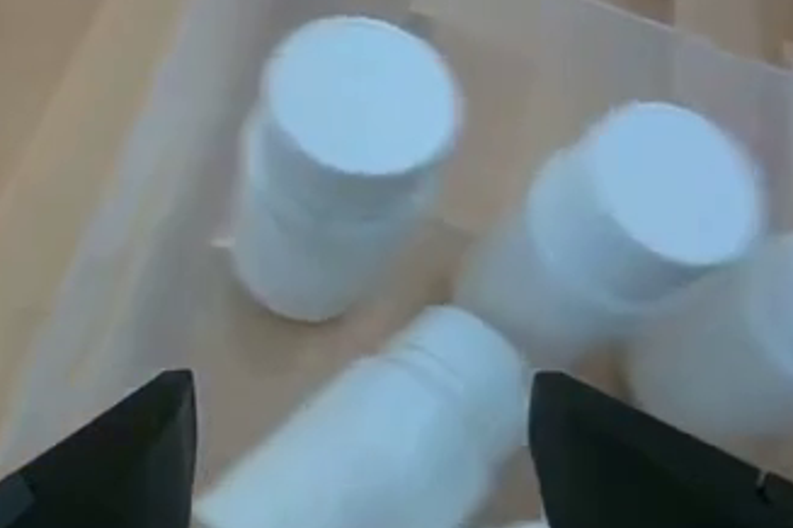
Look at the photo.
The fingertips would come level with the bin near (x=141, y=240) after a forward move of 10.2 cm.
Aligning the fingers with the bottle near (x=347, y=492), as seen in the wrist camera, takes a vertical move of 3.6 cm down.
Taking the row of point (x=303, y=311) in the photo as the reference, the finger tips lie below it.
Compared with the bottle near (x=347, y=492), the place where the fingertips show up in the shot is higher.
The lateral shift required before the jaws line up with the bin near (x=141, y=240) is 5.1 cm to the left.
